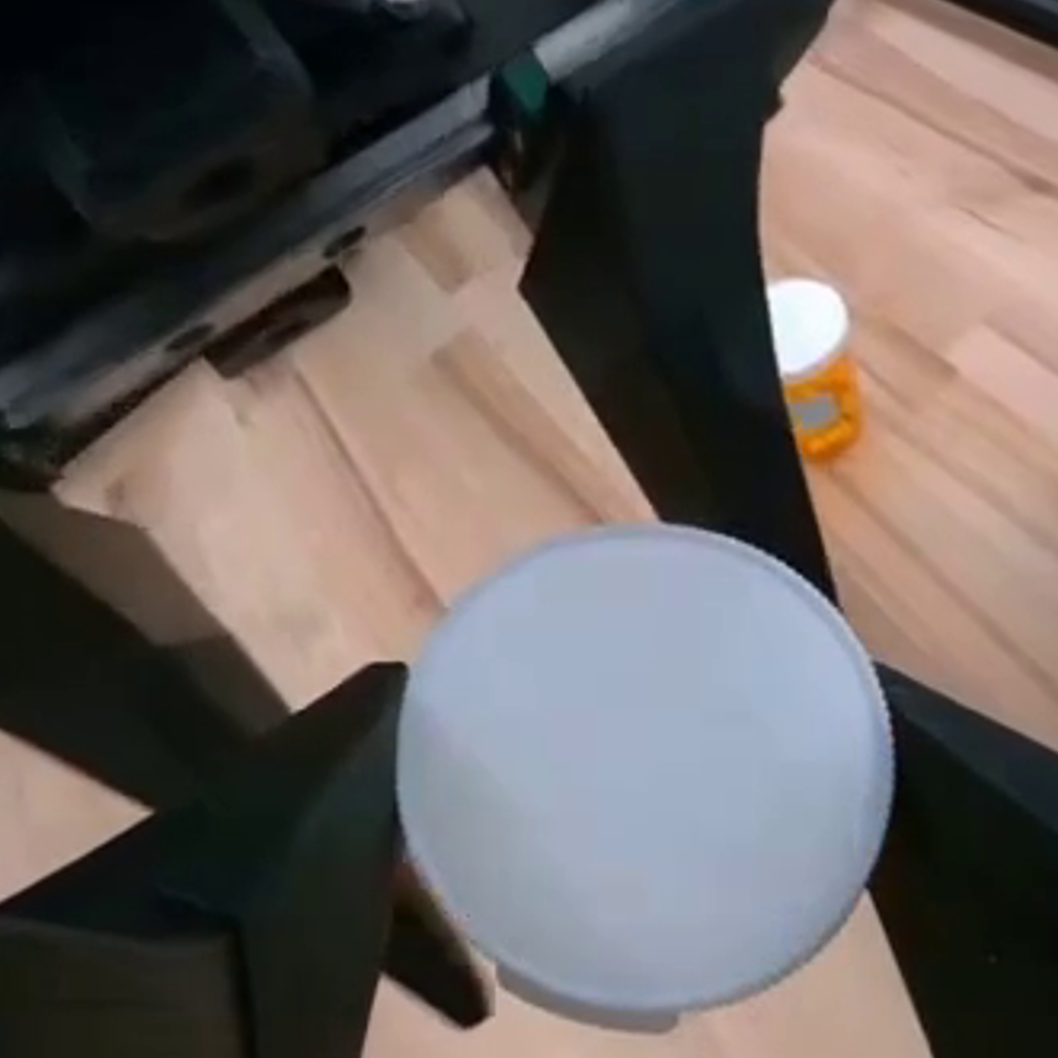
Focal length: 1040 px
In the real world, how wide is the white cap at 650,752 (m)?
0.044 m
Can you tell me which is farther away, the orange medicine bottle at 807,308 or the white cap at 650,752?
the orange medicine bottle
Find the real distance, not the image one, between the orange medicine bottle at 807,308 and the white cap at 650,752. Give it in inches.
12.7 in
